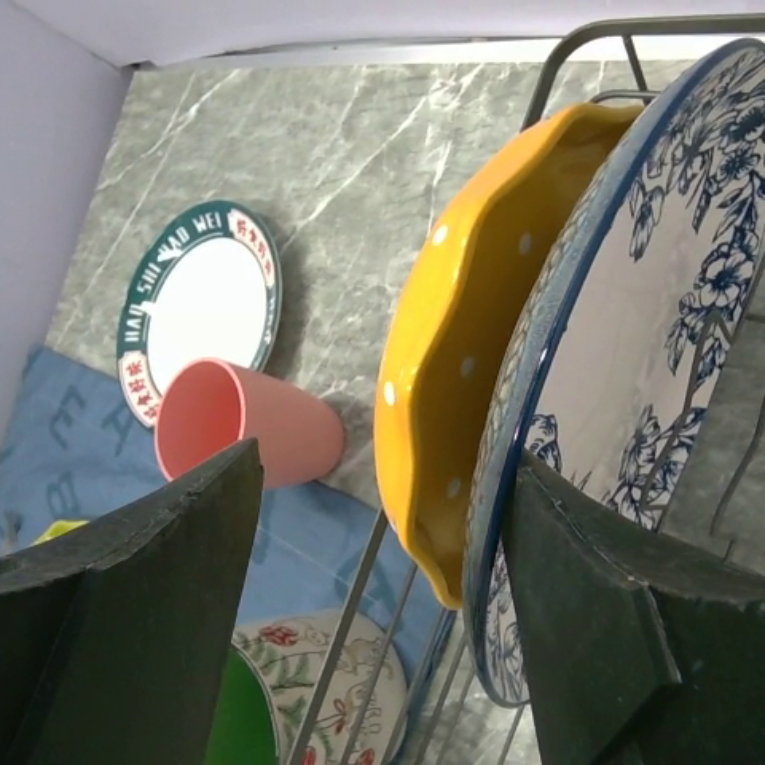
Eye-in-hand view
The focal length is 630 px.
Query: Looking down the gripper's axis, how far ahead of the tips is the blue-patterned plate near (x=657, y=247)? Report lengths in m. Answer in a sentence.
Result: Measured along the approach axis, the fingertips are short of the blue-patterned plate near (x=657, y=247) by 0.082 m.
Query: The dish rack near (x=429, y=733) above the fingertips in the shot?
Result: No.
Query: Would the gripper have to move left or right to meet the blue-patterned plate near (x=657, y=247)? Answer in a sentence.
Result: Relative to the gripper, the blue-patterned plate near (x=657, y=247) is on the right.
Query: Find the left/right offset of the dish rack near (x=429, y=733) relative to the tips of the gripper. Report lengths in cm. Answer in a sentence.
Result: In the left-right direction, the dish rack near (x=429, y=733) is displaced from the claw by 2.4 cm right.
